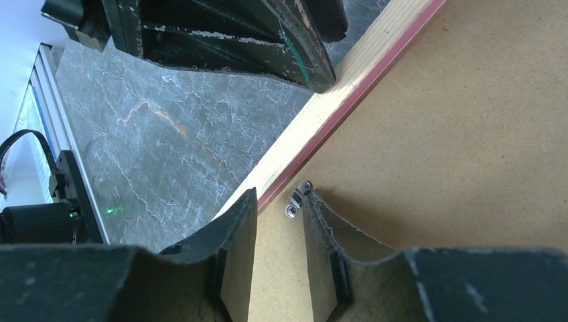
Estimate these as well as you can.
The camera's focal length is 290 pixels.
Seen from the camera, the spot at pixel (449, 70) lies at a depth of 5in.
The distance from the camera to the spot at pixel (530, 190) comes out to 4in.
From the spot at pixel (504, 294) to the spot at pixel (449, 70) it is 4in.
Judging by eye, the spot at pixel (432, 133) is 5in from the camera.
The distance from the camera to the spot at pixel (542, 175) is 4in.
